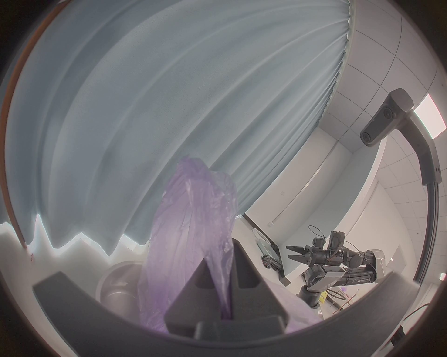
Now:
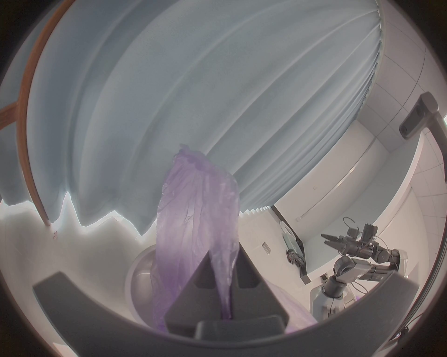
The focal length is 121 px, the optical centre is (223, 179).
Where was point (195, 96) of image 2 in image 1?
[143, 126]
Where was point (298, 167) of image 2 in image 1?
[262, 176]
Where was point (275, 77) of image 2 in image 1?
[215, 103]
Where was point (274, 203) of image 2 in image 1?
[245, 212]
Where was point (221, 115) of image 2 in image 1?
[165, 143]
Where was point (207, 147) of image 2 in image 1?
[155, 172]
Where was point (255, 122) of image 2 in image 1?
[205, 142]
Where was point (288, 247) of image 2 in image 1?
[263, 253]
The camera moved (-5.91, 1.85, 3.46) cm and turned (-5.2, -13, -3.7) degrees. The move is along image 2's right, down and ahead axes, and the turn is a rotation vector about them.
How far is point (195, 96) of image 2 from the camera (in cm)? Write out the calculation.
Match in image 1: (143, 126)
Lens distortion: too large to triangulate
Depth ≈ 20.5 cm
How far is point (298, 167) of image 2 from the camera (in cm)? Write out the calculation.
Match in image 1: (262, 176)
Lens distortion: too large to triangulate
Depth ≈ 111.7 cm
